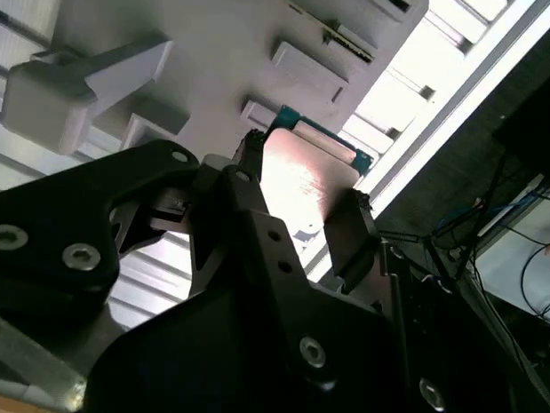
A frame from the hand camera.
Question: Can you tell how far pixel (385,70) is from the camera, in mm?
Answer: Estimated at 262 millimeters.

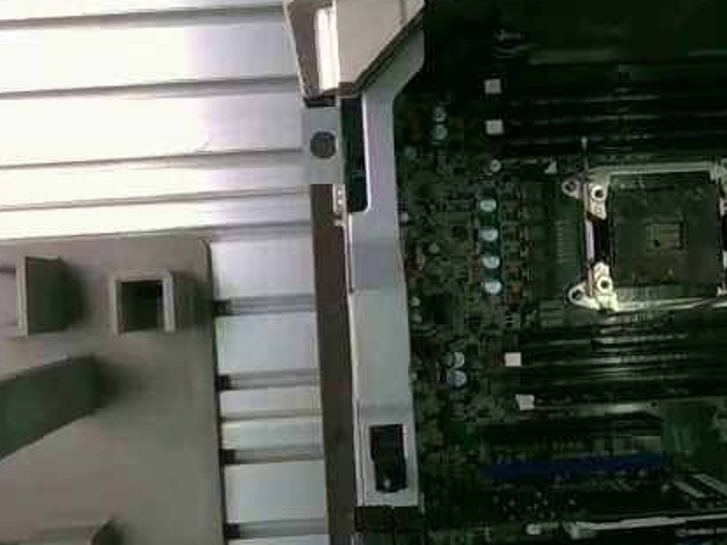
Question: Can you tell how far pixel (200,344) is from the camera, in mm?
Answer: Estimated at 366 millimeters.

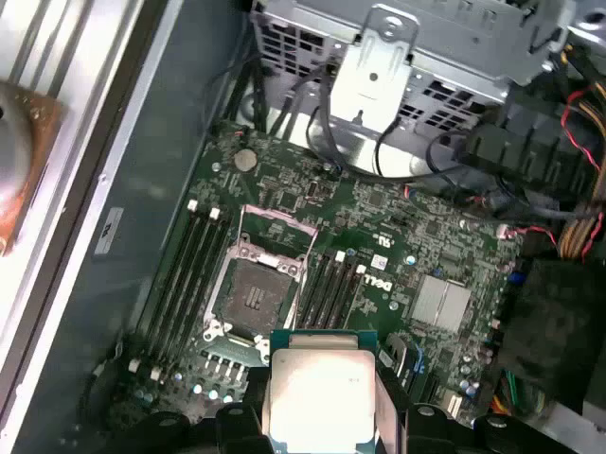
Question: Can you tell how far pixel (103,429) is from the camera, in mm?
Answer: Estimated at 334 millimeters.

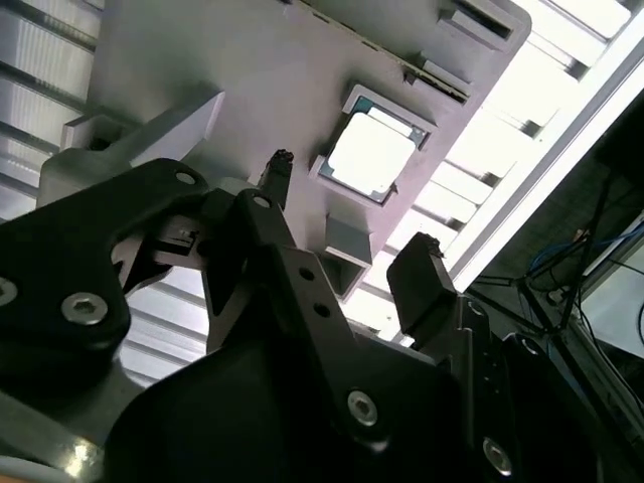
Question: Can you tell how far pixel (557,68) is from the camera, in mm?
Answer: Estimated at 234 millimeters.

